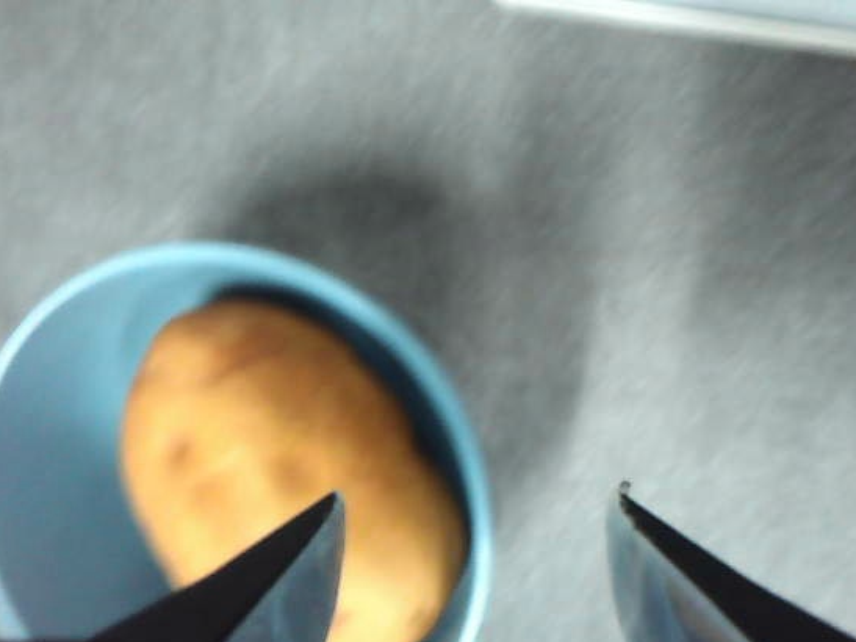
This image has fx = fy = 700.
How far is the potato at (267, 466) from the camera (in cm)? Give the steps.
Real size ≈ 9.0 cm
Edge pixels: (132, 387), (457, 578)
Size in the image = √((457 - 132)² + (578 - 387)²) = 377 px
Depth = focal length · real size / size in the image = 700 · 9.0 / 377 = 16.7 cm
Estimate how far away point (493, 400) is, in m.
0.202
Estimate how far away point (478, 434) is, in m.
0.204
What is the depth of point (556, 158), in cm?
18.7
